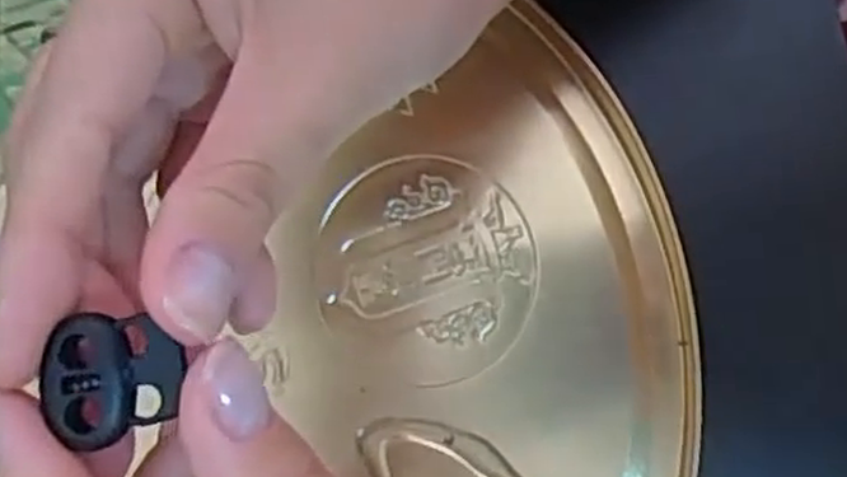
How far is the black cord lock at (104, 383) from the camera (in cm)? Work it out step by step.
Endpoints: (38, 379), (185, 379)
Actual size ≈ 2.4 cm
Size in pixels = 185 - 38 = 147 px
Focal length ≈ 960 px
Depth = focal length × actual size / size in pixels = 960 × 2.4 / 147 = 15.7 cm
